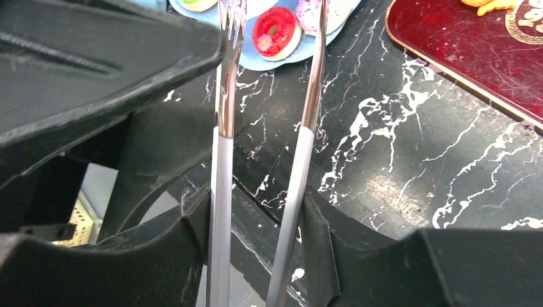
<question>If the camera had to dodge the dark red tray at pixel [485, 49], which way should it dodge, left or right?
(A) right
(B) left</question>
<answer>(B)</answer>
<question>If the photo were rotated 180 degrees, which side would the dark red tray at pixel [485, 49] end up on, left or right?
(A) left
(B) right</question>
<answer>(A)</answer>
